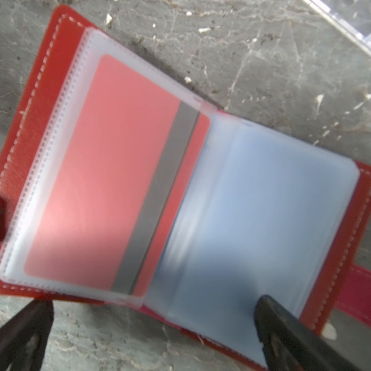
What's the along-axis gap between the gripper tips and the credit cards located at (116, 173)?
0.6 in

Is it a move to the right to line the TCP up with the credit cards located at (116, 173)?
no

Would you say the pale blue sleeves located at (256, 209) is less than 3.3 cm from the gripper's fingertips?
no

